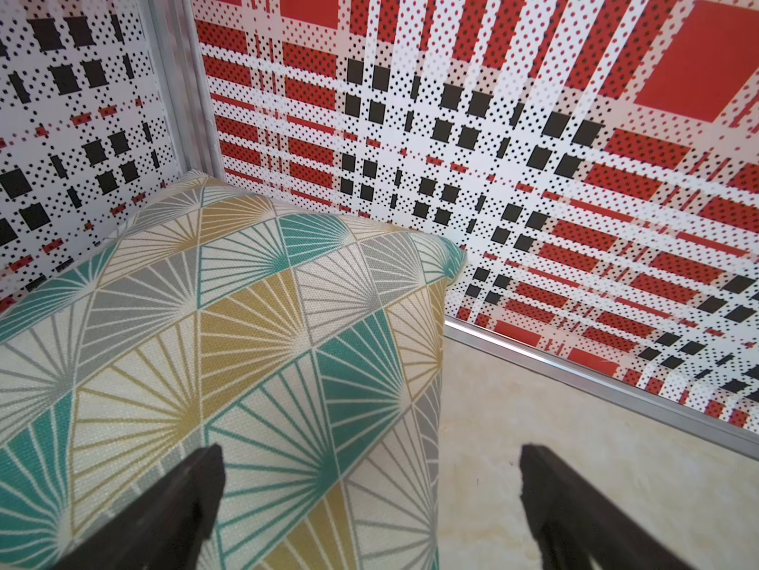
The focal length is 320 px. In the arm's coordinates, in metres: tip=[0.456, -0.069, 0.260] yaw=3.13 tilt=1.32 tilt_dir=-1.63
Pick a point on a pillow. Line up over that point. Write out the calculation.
Pillow: pixel (203, 345)
Spot straight below the gripper: (335, 548)
Error right in the picture ≈ -0.094 m
Error up in the picture ≈ 0.091 m
Picture right, in the arm's axes = (cos(yaw), sin(yaw)) = (cos(3.13), sin(3.13)) = (-1.000, 0.012)
Picture up, in the arm's axes = (-sin(yaw), cos(yaw)) = (-0.012, -1.000)
Move = error right × picture right + error up × picture up = -0.094 × (-1.000, 0.012) + 0.091 × (-0.012, -1.000) = (0.093, -0.092) m
New position = tip + move = (0.456, -0.069) + (0.093, -0.092) = (0.549, -0.161) m
Distance to move = √(0.093² + (-0.092)²) = 0.131 m
Lined up before moving (within 0.02 m)? 0.131 ≥ 0.02, so no
